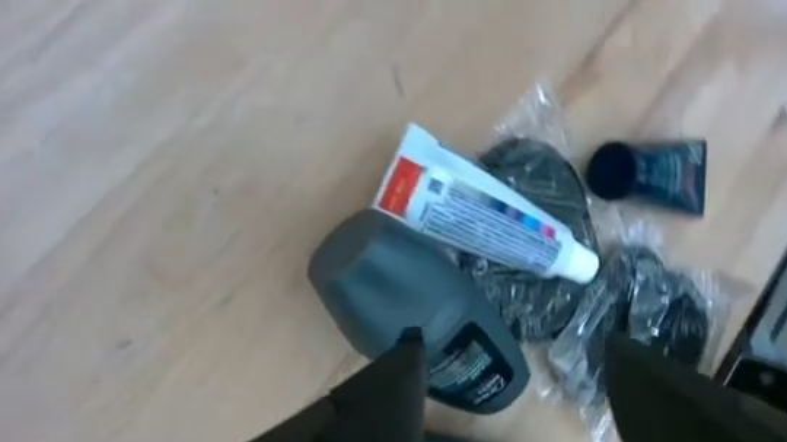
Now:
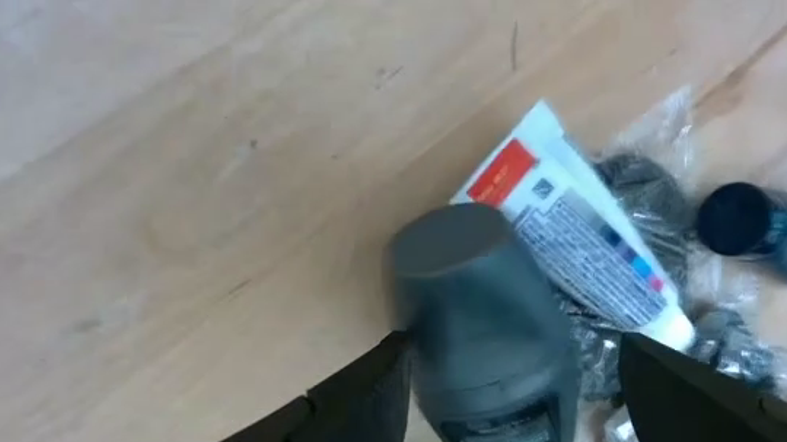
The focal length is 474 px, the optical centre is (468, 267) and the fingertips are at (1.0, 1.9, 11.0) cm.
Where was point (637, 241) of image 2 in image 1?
[525, 205]
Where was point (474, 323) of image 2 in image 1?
[378, 294]
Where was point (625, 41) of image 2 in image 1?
[484, 56]
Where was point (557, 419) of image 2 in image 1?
[489, 343]
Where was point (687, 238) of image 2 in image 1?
[582, 193]
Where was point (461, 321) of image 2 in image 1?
[368, 296]
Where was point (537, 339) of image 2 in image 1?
[432, 290]
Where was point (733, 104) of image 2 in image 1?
[594, 81]
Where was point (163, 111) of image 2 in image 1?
[148, 181]
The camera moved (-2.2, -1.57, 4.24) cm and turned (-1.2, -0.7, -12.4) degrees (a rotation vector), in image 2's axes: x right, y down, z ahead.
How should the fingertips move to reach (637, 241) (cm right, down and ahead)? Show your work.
In image 1: (525, 205)
Lens distortion: small
Corrected for the turn = (525, 205) rotated by (1.2, 0.7, 12.4) degrees = (544, 209)
Shift in x = 544 - 637 = -93 px
Pixels from centre = 544 - 468 = 76 px
Depth = (focal length * move right - pixels from centre * move ahead) / shift = (474 * (-2.2) - 76 * 4.24) / (-93) = (-1042.8 - 322.24) / (-93) = -1365.04 / (-93) = 14.7 cm
Right of the camera = (x - centre x) * depth / focal length = (637 - 468) * 14.7 / 474 = 5.2 cm
Down from the camera = (y - centre y) * depth / focal length = (241 - 267) * 14.7 / 474 = -0.8 cm
Offset = (right, down, depth) - fingertips = (5.2, -0.8, 14.7) - (1.0, 1.9, 11.0) = (4.2, -2.7, 3.7) cm
Between the fingers? no
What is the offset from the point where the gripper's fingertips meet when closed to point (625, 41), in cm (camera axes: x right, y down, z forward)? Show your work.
In image 1: (484, 56)
Lens distortion: small
Corrected for the turn = (484, 56) rotated by (1.2, 0.7, 12.4) degrees = (536, 53)
Shift in x = 536 - 625 = -89 px
Pixels from centre = 536 - 468 = 68 px
Depth = (focal length * move right - pixels from centre * move ahead) / shift = (474 * (-2.2) - 68 * 4.24) / (-89) = (-1042.8 - 288.32) / (-89) = -1331.12 / (-89) = 15.0 cm
Right of the camera = (x - centre x) * depth / focal length = (625 - 468) * 15.0 / 474 = 5.0 cm
Down from the camera = (y - centre y) * depth / focal length = (41 - 267) * 15.0 / 474 = -7.2 cm
Offset = (right, down, depth) - fingertips = (5.0, -7.2, 15.0) - (1.0, 1.9, 11.0) = (4.0, -9.1, 4.0) cm
Between the fingers? no
